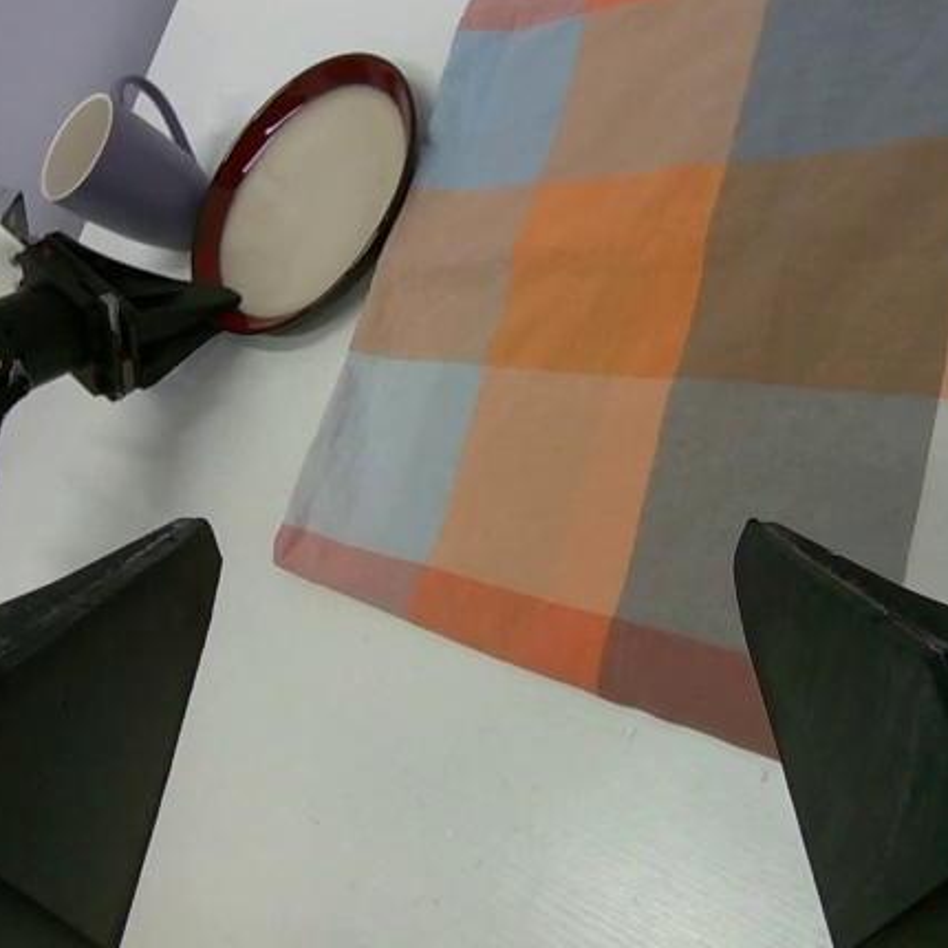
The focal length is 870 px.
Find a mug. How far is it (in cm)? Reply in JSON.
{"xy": [128, 177], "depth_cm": 58.8}
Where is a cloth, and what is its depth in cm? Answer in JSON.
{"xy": [790, 230], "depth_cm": 36.2}
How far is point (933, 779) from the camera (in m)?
0.08
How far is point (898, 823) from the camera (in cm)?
9.1
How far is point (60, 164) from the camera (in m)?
0.61
